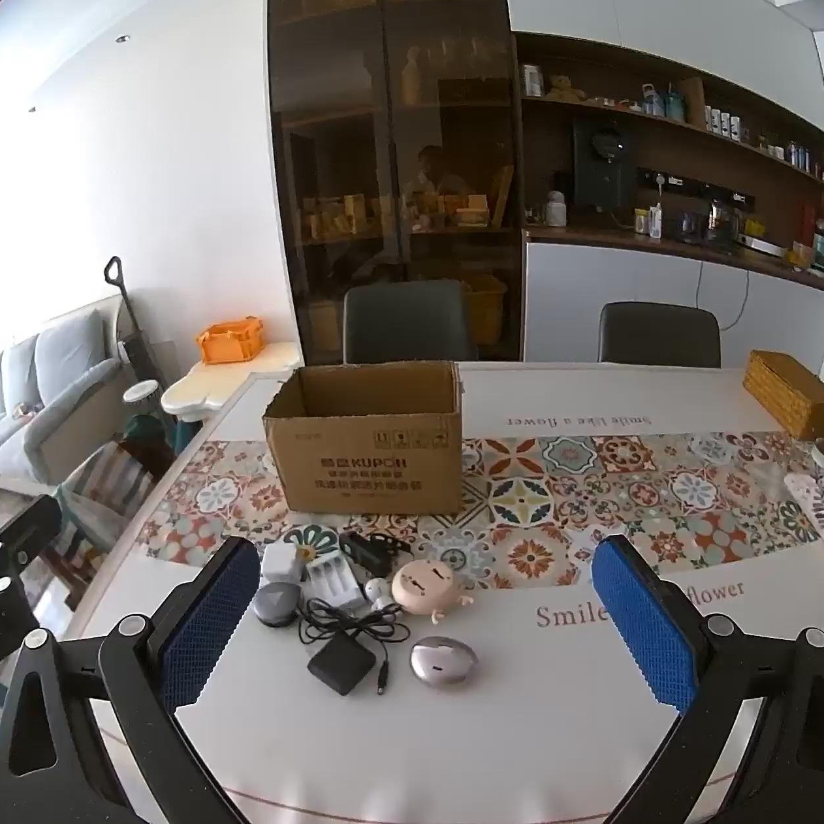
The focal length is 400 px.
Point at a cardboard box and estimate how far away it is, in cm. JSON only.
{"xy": [360, 439], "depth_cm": 44.8}
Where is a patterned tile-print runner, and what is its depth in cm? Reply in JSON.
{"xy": [704, 498], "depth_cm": 49.1}
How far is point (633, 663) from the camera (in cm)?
31.3
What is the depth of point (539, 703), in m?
0.297
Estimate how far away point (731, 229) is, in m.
1.157
